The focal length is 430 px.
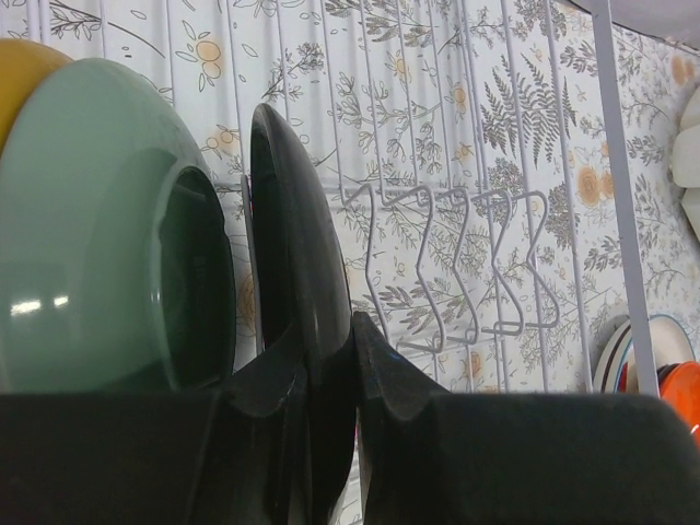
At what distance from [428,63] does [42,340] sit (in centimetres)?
31.0

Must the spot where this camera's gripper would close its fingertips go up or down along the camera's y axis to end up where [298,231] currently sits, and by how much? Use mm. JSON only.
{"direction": "up", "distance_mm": 27}

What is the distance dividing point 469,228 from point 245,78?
0.20 meters

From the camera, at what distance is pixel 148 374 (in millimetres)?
104

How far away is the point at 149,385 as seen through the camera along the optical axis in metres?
0.10

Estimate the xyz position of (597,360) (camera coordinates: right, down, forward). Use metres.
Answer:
(0.258, 0.094, 0.428)

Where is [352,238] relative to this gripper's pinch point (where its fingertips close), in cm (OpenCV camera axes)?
(0.9, -3.6, 12.5)

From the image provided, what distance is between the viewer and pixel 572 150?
0.42 metres

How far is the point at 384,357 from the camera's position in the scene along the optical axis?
0.10 meters

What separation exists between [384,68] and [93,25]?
0.573 feet

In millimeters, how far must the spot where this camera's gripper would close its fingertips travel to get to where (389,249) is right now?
148

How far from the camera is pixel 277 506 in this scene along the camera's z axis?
0.07 meters

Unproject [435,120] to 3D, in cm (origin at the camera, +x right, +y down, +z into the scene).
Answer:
(7.0, -10.8, 31.7)

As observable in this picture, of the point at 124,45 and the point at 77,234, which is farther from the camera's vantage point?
the point at 124,45

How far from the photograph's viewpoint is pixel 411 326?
0.980ft

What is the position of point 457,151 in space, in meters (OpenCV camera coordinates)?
(0.089, -0.088, 0.328)

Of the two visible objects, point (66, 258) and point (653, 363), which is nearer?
point (66, 258)

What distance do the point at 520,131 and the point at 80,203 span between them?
36.5 cm

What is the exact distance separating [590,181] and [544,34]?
14.9cm

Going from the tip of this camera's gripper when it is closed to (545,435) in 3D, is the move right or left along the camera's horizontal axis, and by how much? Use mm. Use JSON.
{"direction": "right", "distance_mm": 17}

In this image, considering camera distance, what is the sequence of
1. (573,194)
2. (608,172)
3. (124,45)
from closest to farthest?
(124,45), (573,194), (608,172)

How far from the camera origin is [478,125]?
0.34 meters

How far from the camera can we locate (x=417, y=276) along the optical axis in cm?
30.3

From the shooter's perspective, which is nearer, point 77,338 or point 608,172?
point 77,338

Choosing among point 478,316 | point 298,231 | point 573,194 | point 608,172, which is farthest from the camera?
point 608,172

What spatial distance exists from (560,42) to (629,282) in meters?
0.28

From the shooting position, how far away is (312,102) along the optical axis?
0.858 feet
